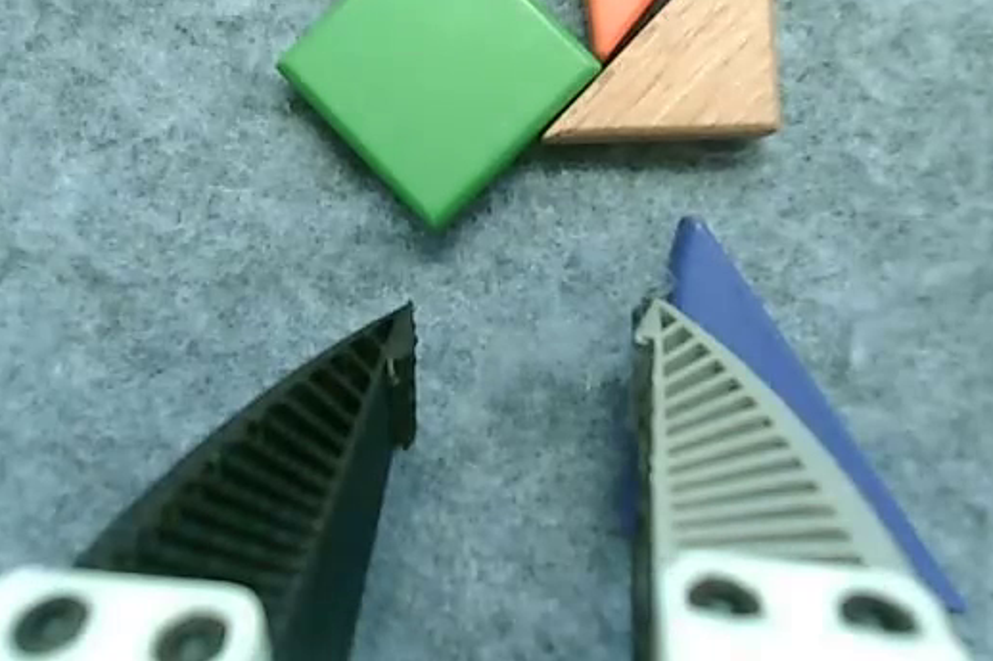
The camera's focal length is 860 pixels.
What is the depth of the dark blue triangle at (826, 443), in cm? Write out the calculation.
Actual size ~ 6.4 cm
Endpoints: (673, 244), (955, 611)
Size in the image = sqrt((955 - 673)**2 + (611 - 244)**2) = 463 px
Distance from the camera = focal length * actual size / size in the image = 860 * 6.4 / 463 = 11.9 cm
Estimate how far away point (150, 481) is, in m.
0.133
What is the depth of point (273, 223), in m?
0.136
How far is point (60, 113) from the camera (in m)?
0.139
